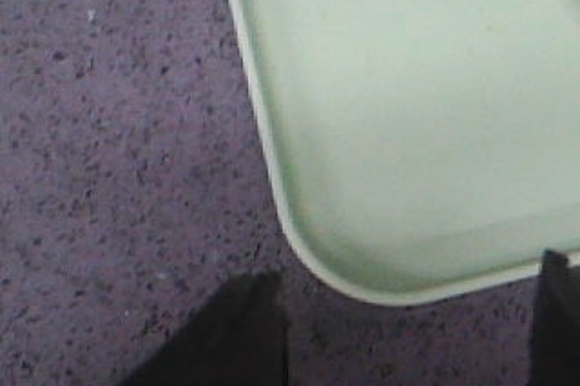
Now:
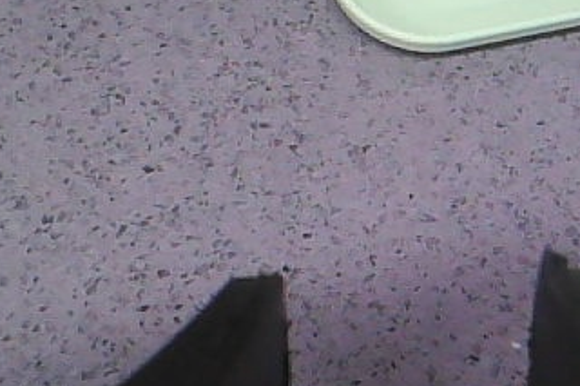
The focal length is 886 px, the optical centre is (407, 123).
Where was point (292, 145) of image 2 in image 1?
out of view
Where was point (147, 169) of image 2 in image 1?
out of view
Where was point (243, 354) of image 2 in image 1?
on the gripper
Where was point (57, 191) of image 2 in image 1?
out of view
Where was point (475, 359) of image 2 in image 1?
out of view
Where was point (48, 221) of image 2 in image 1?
out of view
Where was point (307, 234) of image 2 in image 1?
out of view
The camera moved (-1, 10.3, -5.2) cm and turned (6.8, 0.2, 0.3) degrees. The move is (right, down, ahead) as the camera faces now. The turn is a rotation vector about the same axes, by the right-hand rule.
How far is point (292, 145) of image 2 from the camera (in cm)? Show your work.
In image 1: out of view, so can't triangulate
Depth by eye ≈ 27.9 cm
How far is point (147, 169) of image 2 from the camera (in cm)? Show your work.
In image 1: out of view, so can't triangulate
Depth by eye ≈ 27.2 cm
